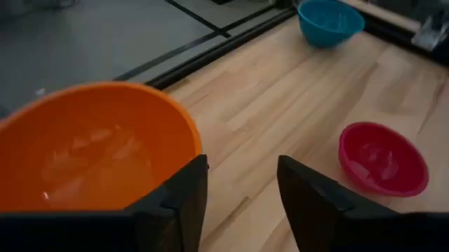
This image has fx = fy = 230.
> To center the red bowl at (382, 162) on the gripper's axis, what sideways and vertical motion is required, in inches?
right: 8.9 inches and down: 4.3 inches
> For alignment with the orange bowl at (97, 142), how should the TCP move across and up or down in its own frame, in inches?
left: 7.3 inches and down: 2.6 inches
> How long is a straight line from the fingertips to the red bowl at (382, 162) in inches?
approximately 12.7 inches
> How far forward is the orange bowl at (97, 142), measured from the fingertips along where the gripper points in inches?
approximately 7.2 inches
